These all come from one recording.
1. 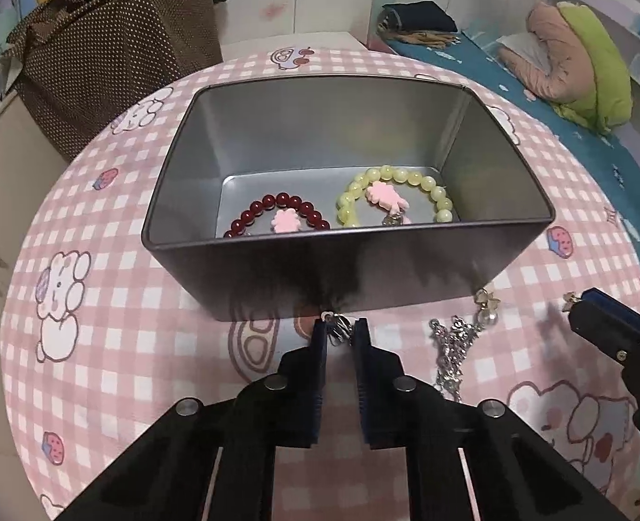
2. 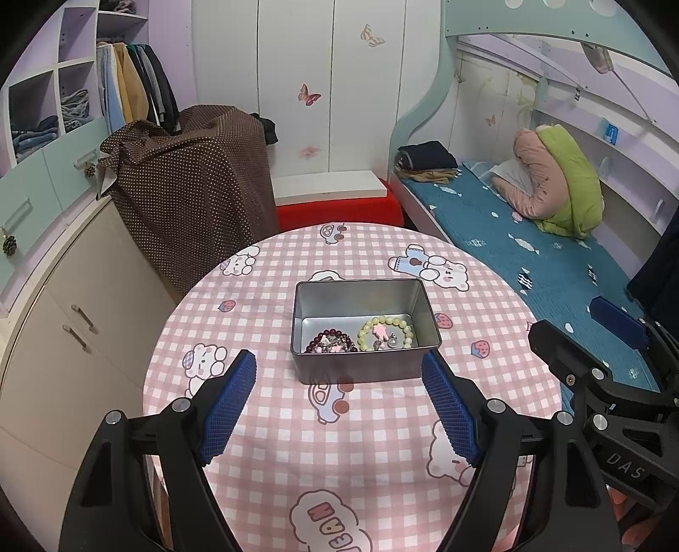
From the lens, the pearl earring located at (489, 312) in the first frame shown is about 134mm away.
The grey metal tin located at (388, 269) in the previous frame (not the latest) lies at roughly 98mm from the camera.
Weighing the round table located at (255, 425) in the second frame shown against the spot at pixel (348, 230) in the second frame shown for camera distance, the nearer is the round table located at (255, 425) in the second frame shown.
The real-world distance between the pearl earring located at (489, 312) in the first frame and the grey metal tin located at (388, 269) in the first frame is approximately 79mm.
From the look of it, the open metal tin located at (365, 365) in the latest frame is 250mm from the camera.
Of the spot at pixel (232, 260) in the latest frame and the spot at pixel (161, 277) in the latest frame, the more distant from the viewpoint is the spot at pixel (161, 277) in the latest frame.
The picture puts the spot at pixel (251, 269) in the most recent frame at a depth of 412mm.
